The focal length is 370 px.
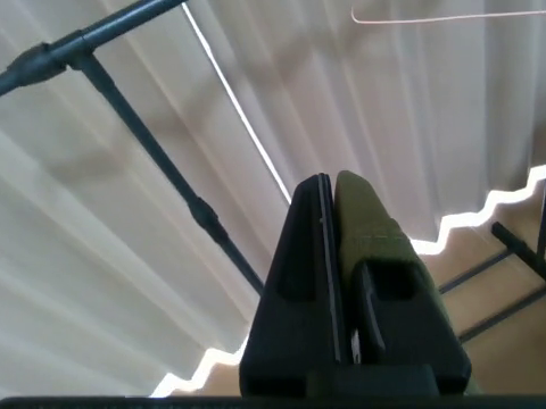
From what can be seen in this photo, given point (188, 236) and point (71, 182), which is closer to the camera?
point (71, 182)

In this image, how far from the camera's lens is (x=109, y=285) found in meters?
1.015

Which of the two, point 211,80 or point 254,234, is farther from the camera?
point 254,234

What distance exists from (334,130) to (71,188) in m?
0.614

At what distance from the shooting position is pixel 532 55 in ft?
3.046

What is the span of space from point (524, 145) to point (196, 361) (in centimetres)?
132.7

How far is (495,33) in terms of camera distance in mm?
867

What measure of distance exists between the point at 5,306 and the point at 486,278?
52.94 inches

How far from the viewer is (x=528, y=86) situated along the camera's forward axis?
3.250 feet

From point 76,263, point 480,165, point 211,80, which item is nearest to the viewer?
point 211,80

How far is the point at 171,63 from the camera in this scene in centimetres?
72.9

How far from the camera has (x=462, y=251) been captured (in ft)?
3.935

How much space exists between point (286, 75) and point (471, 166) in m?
0.698

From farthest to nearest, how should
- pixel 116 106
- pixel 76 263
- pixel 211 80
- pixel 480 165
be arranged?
pixel 480 165 → pixel 76 263 → pixel 211 80 → pixel 116 106

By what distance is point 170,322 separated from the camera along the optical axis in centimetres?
117.2

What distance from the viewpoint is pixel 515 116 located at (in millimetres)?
1047

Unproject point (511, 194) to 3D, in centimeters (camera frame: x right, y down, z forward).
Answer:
(84.2, -3.4, 123.8)

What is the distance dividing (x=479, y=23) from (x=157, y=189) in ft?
2.812

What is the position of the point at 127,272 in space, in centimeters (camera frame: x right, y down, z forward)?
(-38.2, 17.9, 100.9)

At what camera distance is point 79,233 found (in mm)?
896

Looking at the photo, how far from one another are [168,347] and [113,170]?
0.690 metres

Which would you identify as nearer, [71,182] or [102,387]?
[71,182]

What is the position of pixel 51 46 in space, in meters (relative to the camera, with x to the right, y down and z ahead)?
(-0.234, -0.168, 0.409)
